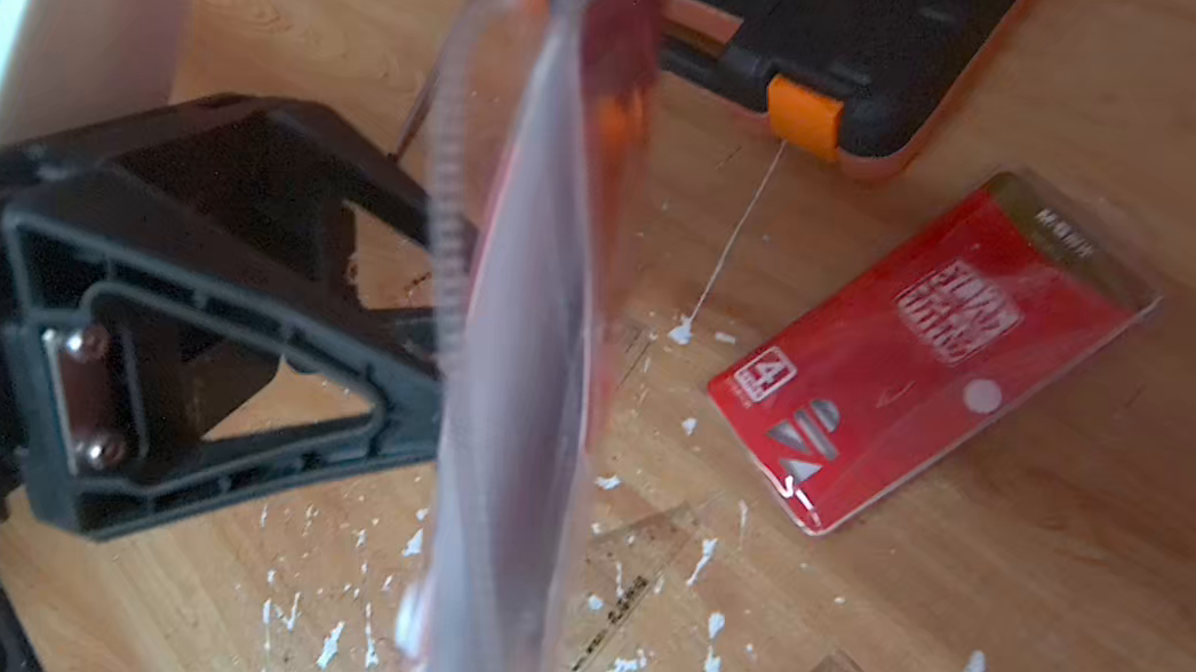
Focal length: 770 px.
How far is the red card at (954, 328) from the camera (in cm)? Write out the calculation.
Actual span: about 16.4 cm
Edge pixels: (761, 468), (1087, 233)
Span in the image = sqrt((1087 - 761)^2 + (468 - 233)^2) = 402 px
Depth = focal length * actual span / span in the image = 770 * 16.4 / 402 = 31.4 cm
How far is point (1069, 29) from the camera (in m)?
0.365
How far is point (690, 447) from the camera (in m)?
0.351
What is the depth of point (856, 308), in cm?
34.2
